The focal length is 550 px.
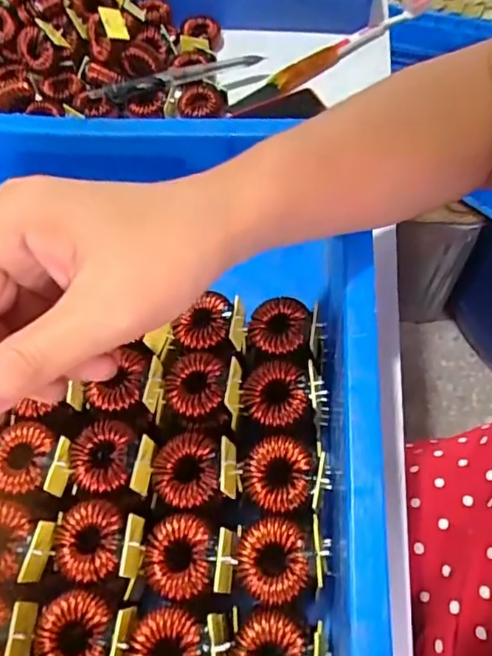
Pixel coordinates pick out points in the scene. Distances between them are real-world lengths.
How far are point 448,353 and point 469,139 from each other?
86.3 cm

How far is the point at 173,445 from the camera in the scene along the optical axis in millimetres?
281

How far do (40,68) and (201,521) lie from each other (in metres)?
0.387

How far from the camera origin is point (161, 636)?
0.244 metres

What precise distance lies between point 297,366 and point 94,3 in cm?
35.3

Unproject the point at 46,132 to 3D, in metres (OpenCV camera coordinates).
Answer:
(-0.121, -0.119, 0.330)

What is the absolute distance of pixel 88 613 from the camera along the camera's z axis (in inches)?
9.82

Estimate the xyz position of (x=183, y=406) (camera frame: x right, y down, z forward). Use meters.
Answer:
(-0.033, 0.041, 0.292)

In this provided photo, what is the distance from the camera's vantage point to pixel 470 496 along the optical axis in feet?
1.379

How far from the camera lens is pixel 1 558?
26.2cm

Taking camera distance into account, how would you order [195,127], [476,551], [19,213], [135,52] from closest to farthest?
[19,213] → [195,127] → [476,551] → [135,52]

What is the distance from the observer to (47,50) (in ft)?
1.448

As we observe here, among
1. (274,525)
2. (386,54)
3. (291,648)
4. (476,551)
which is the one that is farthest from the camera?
(386,54)

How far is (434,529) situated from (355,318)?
0.771ft

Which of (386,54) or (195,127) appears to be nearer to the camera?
(195,127)

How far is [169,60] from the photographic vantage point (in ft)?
1.553

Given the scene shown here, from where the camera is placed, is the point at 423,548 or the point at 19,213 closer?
the point at 19,213

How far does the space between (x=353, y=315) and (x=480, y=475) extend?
0.243m

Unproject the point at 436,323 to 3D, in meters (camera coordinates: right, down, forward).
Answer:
(0.391, -0.010, 1.112)

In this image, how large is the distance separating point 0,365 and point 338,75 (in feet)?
1.362

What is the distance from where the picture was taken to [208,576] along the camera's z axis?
0.824 feet

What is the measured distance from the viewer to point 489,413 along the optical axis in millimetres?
1023

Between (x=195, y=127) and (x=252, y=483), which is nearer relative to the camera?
(x=252, y=483)
